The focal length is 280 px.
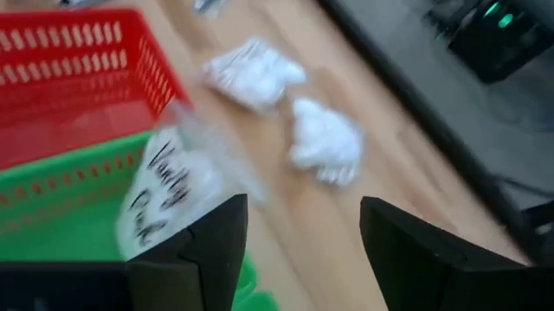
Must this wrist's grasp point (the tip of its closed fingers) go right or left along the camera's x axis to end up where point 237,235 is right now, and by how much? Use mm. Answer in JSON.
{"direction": "left", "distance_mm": 23}

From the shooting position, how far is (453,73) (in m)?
2.23

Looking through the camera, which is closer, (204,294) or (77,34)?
(204,294)

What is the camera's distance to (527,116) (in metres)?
2.29

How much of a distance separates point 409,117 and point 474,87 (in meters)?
2.40

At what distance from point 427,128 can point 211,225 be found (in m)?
0.35

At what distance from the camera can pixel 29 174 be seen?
144 mm

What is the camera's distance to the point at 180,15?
1.036ft

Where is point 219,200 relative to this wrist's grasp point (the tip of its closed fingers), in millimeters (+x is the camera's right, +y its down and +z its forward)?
(-41, 5, 39)

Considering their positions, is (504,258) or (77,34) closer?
(504,258)

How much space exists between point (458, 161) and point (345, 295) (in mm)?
224

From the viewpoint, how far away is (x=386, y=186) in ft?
0.96

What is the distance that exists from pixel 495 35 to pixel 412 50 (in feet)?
2.20

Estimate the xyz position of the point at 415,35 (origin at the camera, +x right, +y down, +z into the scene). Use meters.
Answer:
(1.165, -1.018, 2.344)

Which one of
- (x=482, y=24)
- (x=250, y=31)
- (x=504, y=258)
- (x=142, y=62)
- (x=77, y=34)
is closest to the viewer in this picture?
(x=504, y=258)

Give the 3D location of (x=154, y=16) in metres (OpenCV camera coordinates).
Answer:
(-0.133, -0.152, 0.302)

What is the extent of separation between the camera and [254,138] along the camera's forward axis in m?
0.27

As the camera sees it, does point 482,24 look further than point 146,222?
Yes

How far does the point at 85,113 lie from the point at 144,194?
0.12m

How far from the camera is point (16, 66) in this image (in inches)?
8.06

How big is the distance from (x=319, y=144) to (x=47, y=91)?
0.23 metres

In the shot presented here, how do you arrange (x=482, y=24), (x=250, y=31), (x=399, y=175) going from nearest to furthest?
(x=399, y=175), (x=250, y=31), (x=482, y=24)

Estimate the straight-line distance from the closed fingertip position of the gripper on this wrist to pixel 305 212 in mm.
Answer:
142

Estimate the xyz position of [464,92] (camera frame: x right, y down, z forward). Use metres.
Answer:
(1.443, -0.494, 2.150)

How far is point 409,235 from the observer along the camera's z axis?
72mm

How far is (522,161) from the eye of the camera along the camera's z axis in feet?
6.41

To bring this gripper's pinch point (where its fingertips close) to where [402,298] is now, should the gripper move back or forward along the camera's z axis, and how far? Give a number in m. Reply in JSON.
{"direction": "back", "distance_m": 0.033}
